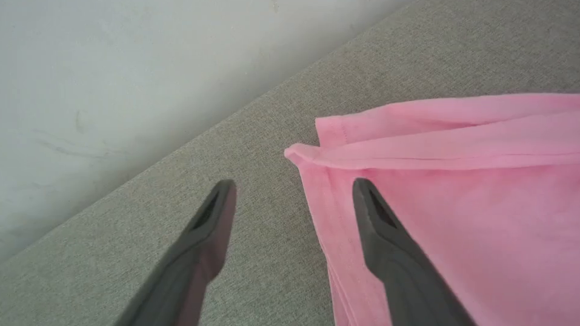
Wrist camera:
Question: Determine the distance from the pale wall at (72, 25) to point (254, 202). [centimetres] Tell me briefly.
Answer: Straight-line distance, the pale wall at (72, 25) to point (254, 202): 17.9 centimeters.

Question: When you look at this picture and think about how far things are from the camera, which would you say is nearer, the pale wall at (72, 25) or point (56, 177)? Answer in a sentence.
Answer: Between the pale wall at (72, 25) and point (56, 177), the one more in the foreground is the pale wall at (72, 25).

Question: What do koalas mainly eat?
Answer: Eucalyptus leaves

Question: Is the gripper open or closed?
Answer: It's open.

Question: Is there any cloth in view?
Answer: Yes, a piece of cloth lies on the right side.

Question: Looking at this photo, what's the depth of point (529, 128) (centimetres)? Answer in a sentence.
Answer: The estimated depth of point (529, 128) from the camera is 17.2 centimeters.

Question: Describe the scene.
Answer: A pink cloth, partly folded over, lies on a grey-brown textured surface at the right. Two dark, blurry gripper fingers reach in from the bottom edge. A plain pale area, which looks like a wall, fills the upper left.

